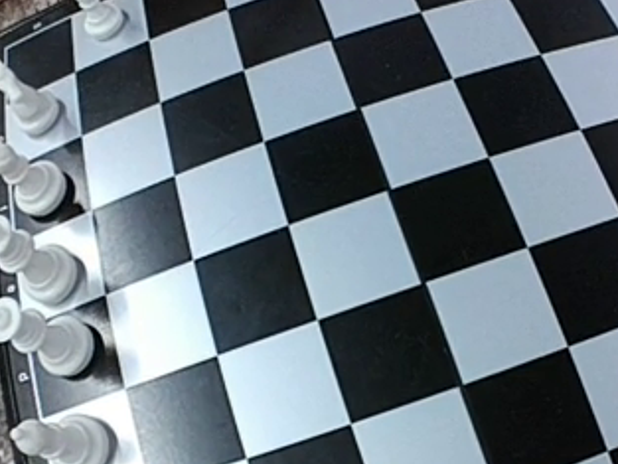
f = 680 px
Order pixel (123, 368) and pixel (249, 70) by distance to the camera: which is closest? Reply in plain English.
Pixel (123, 368) is nearer the lens.
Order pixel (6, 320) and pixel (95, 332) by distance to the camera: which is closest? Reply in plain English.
Pixel (6, 320) is nearer the lens.
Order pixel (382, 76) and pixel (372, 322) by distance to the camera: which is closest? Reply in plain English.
Pixel (372, 322) is nearer the lens.
